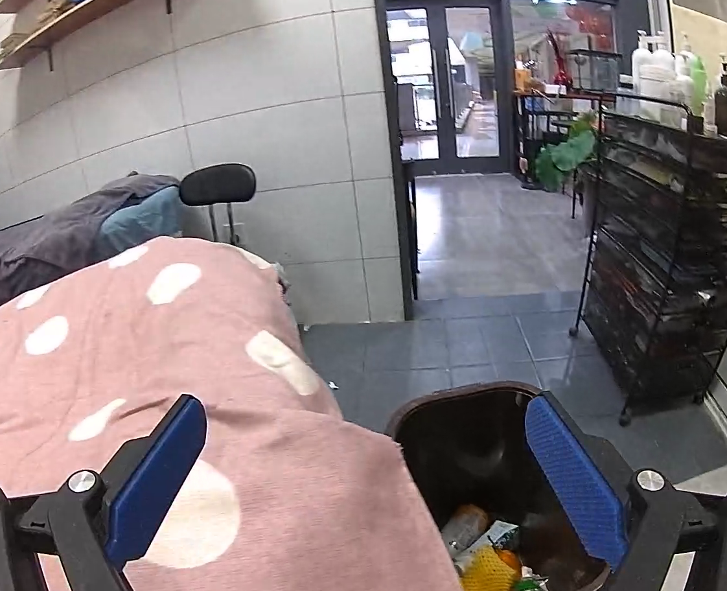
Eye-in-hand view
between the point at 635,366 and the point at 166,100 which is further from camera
The point at 166,100.
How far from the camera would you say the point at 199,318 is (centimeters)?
Somewhere near 35 centimetres.
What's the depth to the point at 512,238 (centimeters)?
Close to 256 centimetres.
